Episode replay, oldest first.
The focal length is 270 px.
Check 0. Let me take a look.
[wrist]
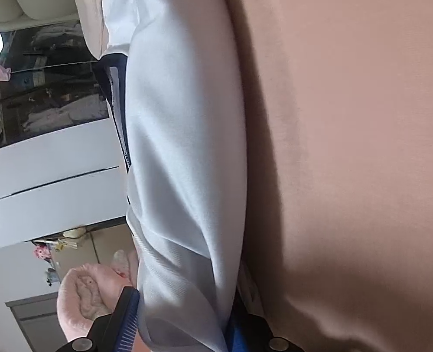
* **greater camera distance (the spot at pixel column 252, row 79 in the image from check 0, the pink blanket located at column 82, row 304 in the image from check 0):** the pink blanket located at column 82, row 304 in the image from check 0
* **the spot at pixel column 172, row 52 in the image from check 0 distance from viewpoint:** 3 inches
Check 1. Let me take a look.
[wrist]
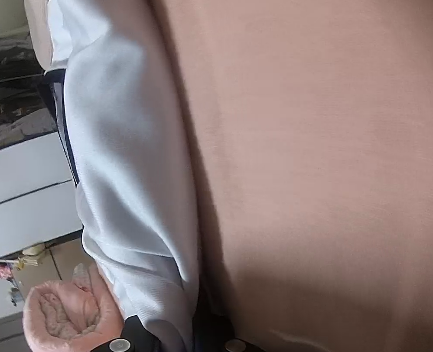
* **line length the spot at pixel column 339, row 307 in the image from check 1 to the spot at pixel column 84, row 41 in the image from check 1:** 4 inches
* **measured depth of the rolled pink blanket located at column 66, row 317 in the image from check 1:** 31 inches
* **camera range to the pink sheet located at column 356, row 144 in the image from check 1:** 2 inches
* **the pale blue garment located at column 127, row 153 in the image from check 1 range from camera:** 3 inches
